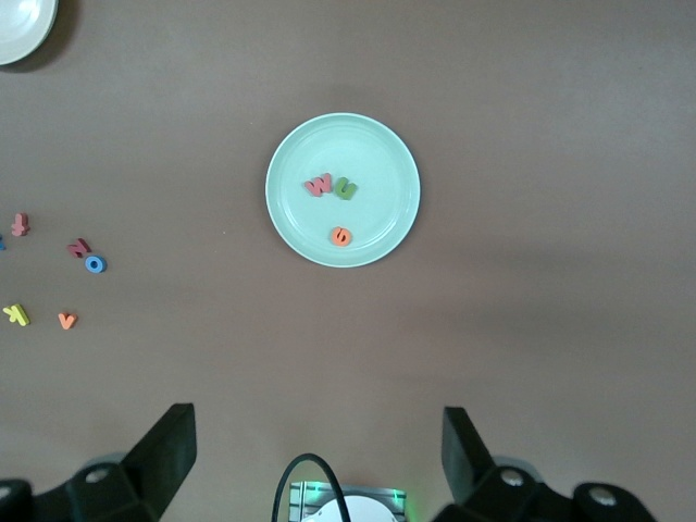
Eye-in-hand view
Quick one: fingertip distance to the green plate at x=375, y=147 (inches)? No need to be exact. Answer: The green plate at x=375, y=147 is 17 in away.
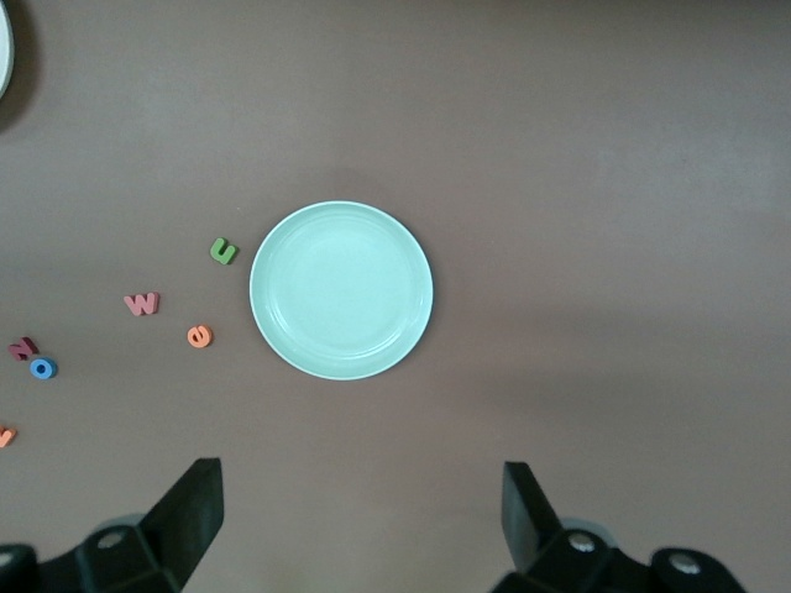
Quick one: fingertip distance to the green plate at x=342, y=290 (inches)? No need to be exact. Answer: The green plate at x=342, y=290 is 15 in away.
